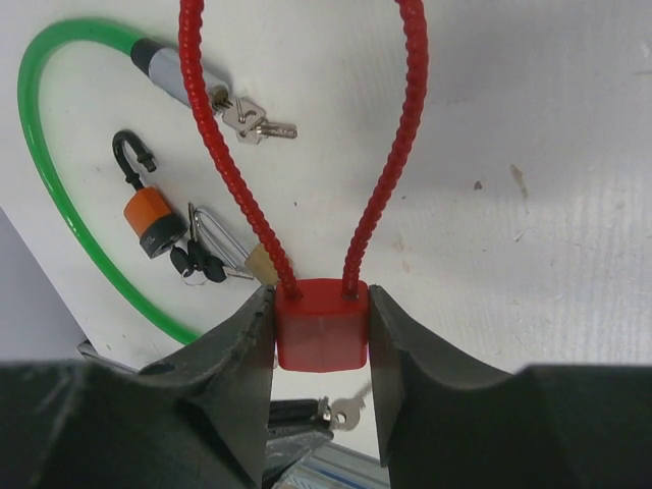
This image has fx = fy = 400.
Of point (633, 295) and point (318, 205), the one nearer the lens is point (633, 295).
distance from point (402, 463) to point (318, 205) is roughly 6.3in
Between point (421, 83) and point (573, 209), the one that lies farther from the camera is point (573, 209).
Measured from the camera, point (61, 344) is 24.9in away.
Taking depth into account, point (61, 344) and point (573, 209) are 28.8in apart.
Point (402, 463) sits 3.1in from the camera.
